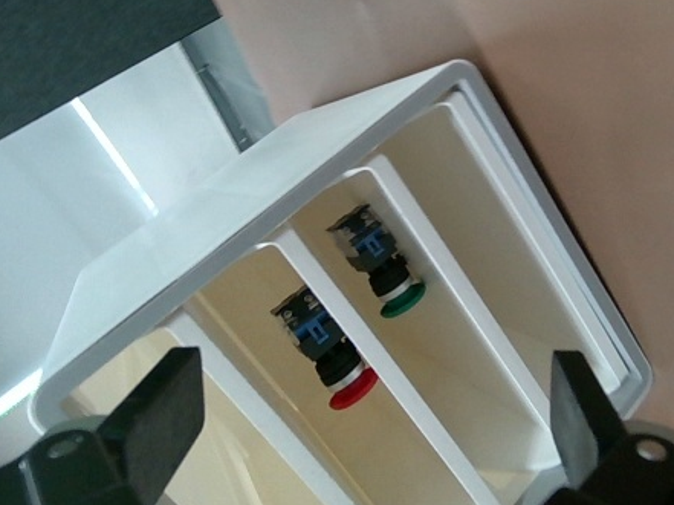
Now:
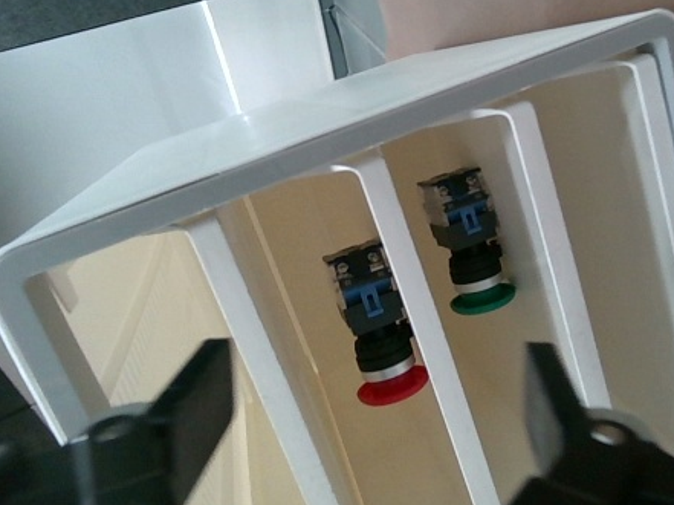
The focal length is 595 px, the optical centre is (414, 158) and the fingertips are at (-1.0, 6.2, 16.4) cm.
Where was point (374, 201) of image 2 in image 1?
[294, 261]
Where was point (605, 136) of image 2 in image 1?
[451, 153]
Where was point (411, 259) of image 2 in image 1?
[335, 294]
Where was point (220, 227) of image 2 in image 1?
[189, 316]
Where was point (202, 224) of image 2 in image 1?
[175, 318]
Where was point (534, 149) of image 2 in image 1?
[397, 186]
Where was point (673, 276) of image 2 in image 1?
[528, 239]
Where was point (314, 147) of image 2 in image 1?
[241, 237]
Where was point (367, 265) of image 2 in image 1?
[306, 305]
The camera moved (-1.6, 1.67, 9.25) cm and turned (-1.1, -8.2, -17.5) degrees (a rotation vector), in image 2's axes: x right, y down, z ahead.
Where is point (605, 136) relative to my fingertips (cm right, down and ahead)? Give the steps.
Match in image 1: (451, 153)
Lens distortion: small
Without the rotation = (451, 153) rotated by (1.1, 8.2, 17.5) degrees = (538, 166)
Parallax in x = 538 - 605 = -67 px
Pixels from centre = 538 - 414 = 124 px
Depth = (focal length * move right - pixels from centre * move ahead) / parallax = (595 * (-1.6) - 124 * 9.25) / (-67) = (-952 - 1147) / (-67) = -2099 / (-67) = 31.3 cm
Right of the camera = (x - centre x) * depth / focal length = (605 - 414) * 31.3 / 595 = 10.0 cm
Down from the camera = (y - centre y) * depth / focal length = (136 - 158) * 31.3 / 595 = -1.2 cm
From the fingertips = (right, down, depth) - fingertips = (10.0, -1.2, 31.3) - (-1.0, 6.2, 16.4) = (11.0, -7.4, 14.9) cm
Between the fingers? no
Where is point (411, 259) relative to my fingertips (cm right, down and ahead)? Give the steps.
Match in image 1: (335, 294)
Lens distortion: small, but the point shifts too little to triangulate reliably
Depth by eye: about 24.2 cm
Right of the camera = (x - centre x) * depth / focal length = (411 - 414) * 24.2 / 595 = -0.1 cm
Down from the camera = (y - centre y) * depth / focal length = (259 - 158) * 24.2 / 595 = 4.1 cm
From the fingertips = (right, down, depth) - fingertips = (-0.1, 4.1, 24.2) - (-1.0, 6.2, 16.4) = (0.9, -2.1, 7.8) cm
Between the fingers? no
